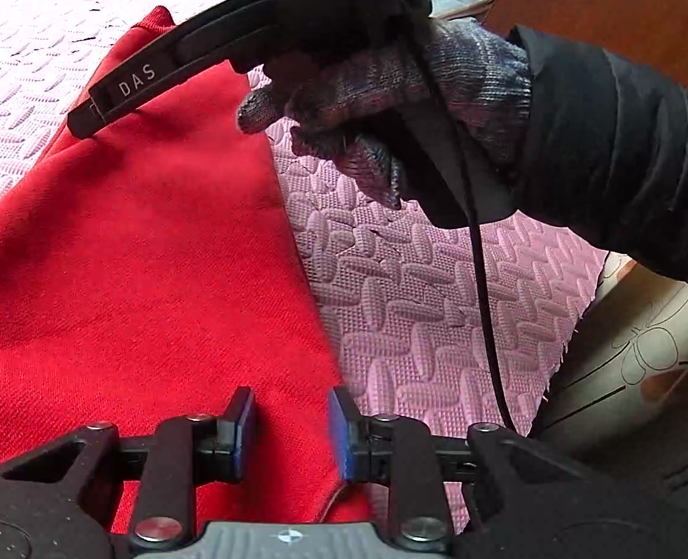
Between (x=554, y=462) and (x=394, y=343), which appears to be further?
(x=394, y=343)

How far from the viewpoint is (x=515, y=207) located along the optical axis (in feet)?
0.66

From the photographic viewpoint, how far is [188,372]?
15.6 cm

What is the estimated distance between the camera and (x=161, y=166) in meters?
0.21

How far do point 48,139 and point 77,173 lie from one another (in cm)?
8.5

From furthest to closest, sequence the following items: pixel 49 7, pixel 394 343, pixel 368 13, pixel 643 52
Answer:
pixel 643 52 → pixel 49 7 → pixel 394 343 → pixel 368 13

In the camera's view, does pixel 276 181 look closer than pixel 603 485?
No

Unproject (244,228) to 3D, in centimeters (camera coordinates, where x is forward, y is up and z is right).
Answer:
(21.4, 2.5, -4.7)

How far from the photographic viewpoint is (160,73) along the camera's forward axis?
5.68 inches

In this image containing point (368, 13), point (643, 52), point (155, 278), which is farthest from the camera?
point (643, 52)

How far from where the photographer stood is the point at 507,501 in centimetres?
6.4

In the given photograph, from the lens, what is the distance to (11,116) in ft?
0.75

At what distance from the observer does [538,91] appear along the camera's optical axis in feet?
0.54

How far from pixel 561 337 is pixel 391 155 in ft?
0.63

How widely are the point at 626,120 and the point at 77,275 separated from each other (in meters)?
0.24

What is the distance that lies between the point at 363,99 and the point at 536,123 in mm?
73

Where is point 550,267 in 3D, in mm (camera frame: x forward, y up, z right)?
(342, 10, 168)

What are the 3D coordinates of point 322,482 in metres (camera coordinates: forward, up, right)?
(0.139, -0.067, -0.006)

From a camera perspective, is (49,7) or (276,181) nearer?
(276,181)

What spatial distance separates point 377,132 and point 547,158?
74 mm

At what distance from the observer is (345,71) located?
162 mm

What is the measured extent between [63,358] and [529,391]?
240 mm

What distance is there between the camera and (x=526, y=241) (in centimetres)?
35.1
